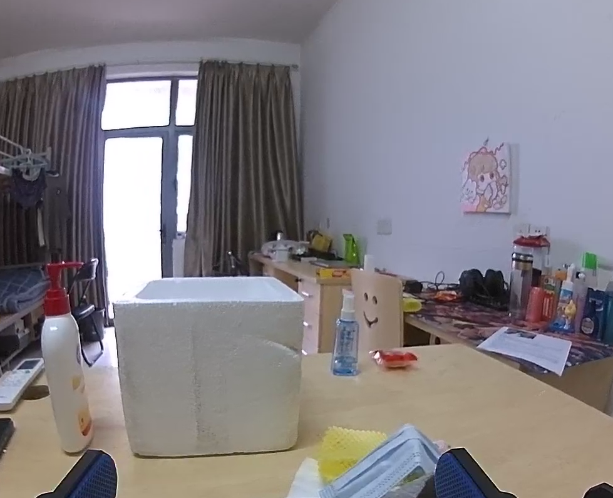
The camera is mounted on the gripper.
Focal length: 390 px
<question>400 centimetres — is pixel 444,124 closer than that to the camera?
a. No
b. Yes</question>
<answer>b.</answer>
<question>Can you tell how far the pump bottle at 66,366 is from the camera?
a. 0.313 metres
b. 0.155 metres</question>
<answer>a.</answer>
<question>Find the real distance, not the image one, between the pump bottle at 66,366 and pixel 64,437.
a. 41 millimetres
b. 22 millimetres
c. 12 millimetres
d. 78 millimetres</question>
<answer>d.</answer>
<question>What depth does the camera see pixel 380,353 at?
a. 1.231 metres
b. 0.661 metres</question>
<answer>b.</answer>
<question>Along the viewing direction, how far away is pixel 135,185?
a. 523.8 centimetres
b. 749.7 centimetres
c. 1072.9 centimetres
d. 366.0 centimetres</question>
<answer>d.</answer>
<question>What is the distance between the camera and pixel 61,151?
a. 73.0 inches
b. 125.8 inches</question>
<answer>b.</answer>
